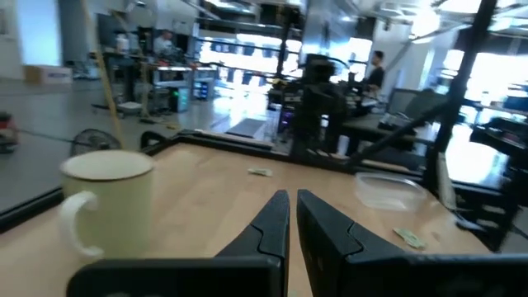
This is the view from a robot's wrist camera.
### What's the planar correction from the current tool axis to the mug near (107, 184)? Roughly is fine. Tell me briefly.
Go 7 inches left and 3 inches down.

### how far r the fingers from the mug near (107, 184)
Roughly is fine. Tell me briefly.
Estimated at 10 inches.

